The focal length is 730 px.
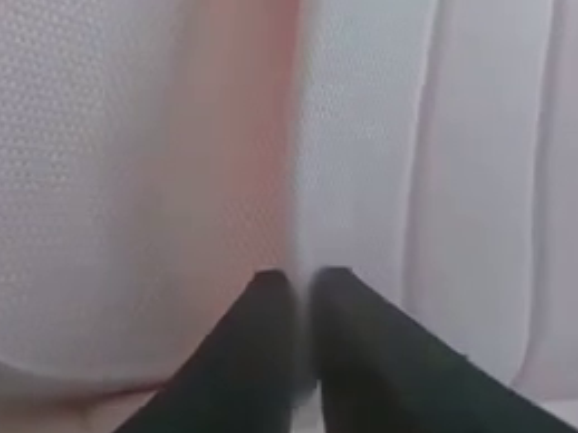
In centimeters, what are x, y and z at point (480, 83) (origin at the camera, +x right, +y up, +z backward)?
(3.4, 2.4, -12.9)

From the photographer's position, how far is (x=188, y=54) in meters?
0.118

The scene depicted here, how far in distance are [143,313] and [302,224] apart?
0.030 meters

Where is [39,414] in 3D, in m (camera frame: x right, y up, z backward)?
(-0.041, -0.032, -0.117)

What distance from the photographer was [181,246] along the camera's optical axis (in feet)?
0.394

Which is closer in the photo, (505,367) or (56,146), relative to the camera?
(56,146)

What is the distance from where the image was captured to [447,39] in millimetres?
125

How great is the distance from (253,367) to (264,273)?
0.102 feet

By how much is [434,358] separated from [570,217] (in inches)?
2.96

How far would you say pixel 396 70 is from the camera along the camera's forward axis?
0.121 meters

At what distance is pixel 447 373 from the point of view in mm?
75

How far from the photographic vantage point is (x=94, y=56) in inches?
4.37

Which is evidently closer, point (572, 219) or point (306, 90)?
point (306, 90)

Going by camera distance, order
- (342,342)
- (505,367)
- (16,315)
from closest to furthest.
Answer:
(342,342) → (16,315) → (505,367)

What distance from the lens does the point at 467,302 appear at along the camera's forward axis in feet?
0.438

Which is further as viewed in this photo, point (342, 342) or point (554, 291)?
point (554, 291)

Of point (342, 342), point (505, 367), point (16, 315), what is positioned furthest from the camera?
point (505, 367)

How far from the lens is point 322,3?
0.113 m

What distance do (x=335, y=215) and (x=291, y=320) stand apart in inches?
1.04

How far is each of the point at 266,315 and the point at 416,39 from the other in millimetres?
59

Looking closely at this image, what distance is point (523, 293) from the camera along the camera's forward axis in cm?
13.9

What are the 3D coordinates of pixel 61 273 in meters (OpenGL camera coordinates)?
(-0.035, -0.009, -0.111)
